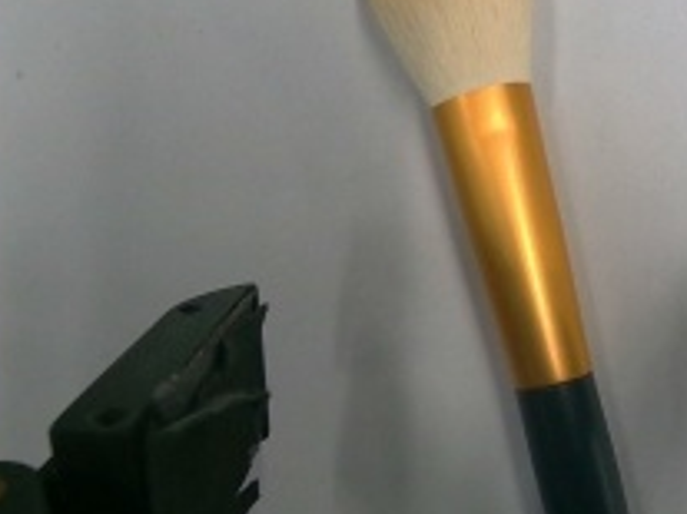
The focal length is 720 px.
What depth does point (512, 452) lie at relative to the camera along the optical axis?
0.12 meters

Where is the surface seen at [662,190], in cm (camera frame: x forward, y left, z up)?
(11.5, -5.3, 1.1)

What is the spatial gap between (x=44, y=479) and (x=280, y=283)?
0.06 meters

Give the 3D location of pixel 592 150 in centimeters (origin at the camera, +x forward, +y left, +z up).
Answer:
(11.8, -4.2, 1.8)

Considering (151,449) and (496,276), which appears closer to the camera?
(151,449)

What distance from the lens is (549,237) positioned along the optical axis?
110 millimetres

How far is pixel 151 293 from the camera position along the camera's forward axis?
130 mm

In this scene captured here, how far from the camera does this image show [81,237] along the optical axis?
5.22 inches

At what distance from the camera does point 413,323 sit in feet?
0.40

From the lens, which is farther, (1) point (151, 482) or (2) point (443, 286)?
(2) point (443, 286)

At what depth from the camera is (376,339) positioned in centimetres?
12.3

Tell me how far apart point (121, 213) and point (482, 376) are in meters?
0.07

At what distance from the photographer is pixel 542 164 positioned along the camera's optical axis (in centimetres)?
11.3

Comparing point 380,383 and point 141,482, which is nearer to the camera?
point 141,482

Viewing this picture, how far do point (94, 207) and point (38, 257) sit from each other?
0.01 metres

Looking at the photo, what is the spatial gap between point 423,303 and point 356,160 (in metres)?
0.03

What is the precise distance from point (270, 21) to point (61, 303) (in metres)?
0.06

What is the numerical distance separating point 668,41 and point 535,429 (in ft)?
0.22

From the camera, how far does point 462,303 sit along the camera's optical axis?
0.12m

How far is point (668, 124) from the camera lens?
11.5cm

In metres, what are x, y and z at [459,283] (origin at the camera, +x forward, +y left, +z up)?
(0.121, -0.020, -0.005)
